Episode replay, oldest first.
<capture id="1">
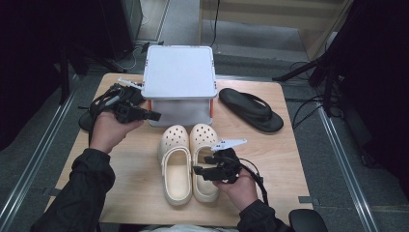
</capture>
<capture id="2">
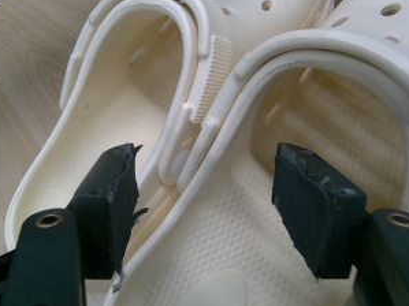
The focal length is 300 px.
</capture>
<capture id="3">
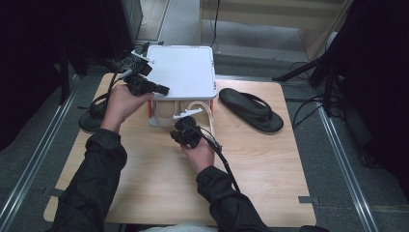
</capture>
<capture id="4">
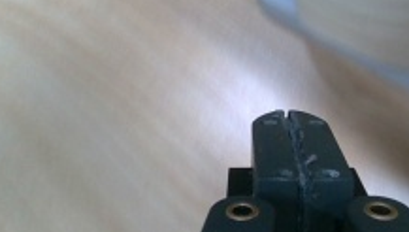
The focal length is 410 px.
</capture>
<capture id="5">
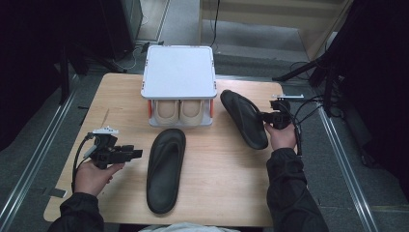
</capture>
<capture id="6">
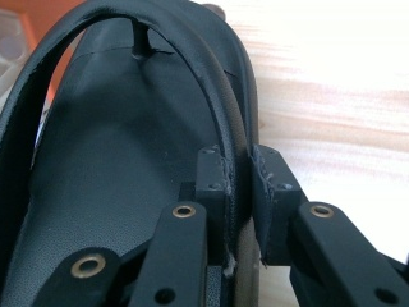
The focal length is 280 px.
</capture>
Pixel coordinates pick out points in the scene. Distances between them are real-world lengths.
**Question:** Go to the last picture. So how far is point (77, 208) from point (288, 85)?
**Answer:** 16.9 centimeters

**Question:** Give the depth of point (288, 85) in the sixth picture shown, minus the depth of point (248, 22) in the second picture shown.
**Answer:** 4.8 centimeters

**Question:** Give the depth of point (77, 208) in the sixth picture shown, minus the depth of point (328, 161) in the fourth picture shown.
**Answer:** 8.3 centimeters

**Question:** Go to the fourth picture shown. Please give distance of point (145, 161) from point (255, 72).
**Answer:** 6.4 centimeters

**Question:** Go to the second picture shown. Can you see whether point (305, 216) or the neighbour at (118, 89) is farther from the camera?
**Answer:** the neighbour at (118, 89)

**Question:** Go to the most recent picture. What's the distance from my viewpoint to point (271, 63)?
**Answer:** 22.2 centimeters

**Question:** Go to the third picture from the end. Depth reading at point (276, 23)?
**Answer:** 20.0 centimeters

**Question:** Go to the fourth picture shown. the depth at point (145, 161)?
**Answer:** 18.8 centimeters

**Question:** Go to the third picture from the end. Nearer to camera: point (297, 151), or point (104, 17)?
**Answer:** point (297, 151)

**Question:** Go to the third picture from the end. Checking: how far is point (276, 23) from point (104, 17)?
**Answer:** 9.9 centimeters

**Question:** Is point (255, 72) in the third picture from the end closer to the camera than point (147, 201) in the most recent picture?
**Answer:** no

